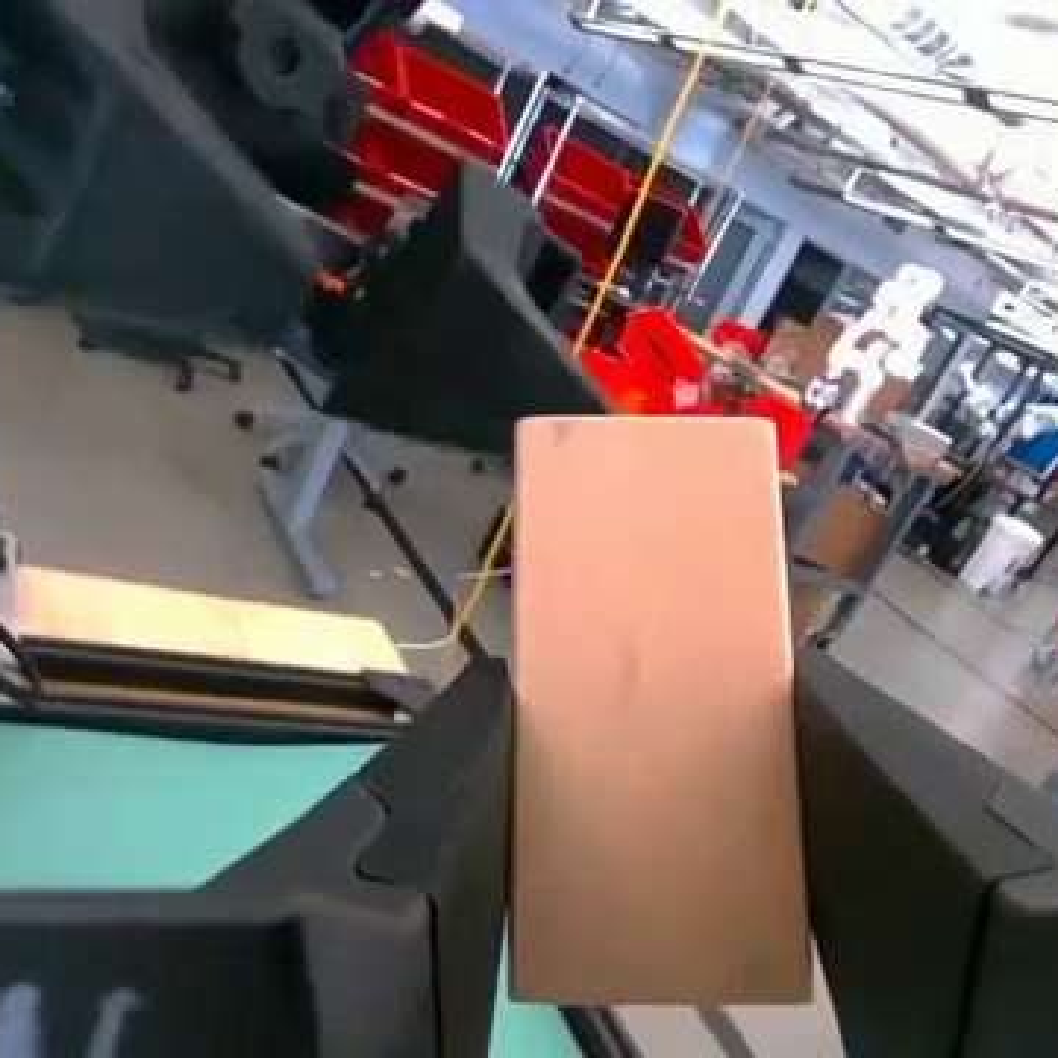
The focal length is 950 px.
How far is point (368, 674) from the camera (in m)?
0.714
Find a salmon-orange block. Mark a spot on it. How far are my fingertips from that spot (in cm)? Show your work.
Where the fingertips would meet: pixel (632, 695), depth ≈ 10.9 cm
Salmon-orange block: pixel (656, 692), depth ≈ 9.8 cm
Forward = object depth − fingertip depth = 9.8 − 10.9 = -1.1 cm
Right of the fingertips ≈ 0.1 cm
Down from the fingertips ≈ -0.2 cm
Straight-line distance = √(forward² + right² + down²) = √((-1.1)² + 0.1² + (-0.2)²) = 1.1 cm
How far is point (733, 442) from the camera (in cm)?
10.5
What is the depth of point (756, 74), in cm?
491.7
